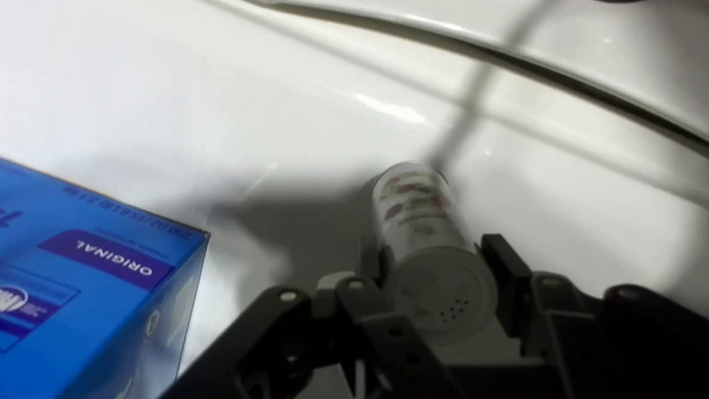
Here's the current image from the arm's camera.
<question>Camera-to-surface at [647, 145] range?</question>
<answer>0.307 meters</answer>
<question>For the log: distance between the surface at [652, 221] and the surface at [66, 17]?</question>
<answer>0.402 meters</answer>
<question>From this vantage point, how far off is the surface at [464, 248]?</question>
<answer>0.147 meters</answer>
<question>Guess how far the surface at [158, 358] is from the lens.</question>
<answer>0.281 meters</answer>
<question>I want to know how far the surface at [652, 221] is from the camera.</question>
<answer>0.306 meters</answer>
